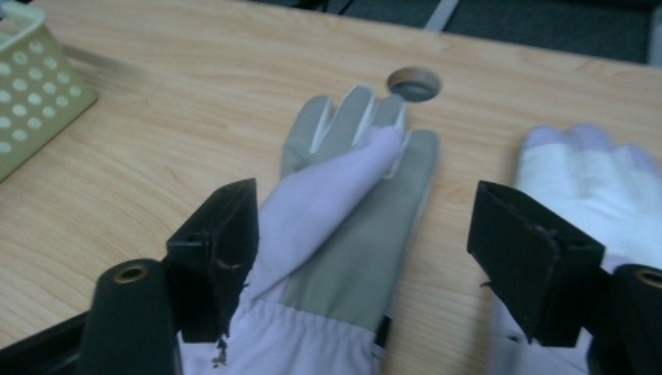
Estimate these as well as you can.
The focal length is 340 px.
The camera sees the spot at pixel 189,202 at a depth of twenty-six centimetres.
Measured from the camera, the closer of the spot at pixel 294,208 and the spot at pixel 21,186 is the spot at pixel 294,208.
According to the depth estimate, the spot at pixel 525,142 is twenty-four centimetres from the camera.
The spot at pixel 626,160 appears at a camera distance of twenty-one centimetres.
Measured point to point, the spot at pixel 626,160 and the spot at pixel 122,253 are thirty-five centimetres apart.
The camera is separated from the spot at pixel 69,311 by twenty-two centimetres.
